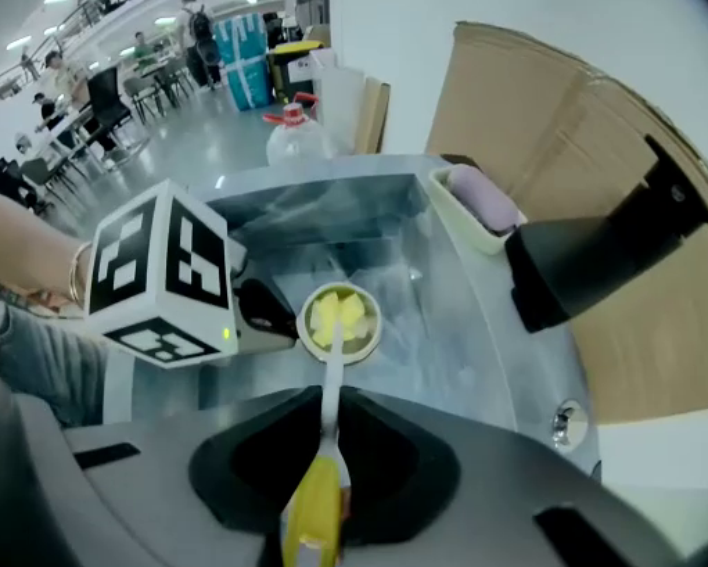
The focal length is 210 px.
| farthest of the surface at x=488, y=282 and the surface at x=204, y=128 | surface at x=204, y=128 |
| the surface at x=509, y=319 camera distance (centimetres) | 17.6 |
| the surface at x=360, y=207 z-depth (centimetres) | 30.0 |
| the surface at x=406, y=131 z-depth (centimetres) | 55.8 |
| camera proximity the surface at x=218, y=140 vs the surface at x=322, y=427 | surface at x=322, y=427 |
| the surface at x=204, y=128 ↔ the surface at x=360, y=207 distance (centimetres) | 243.2 |
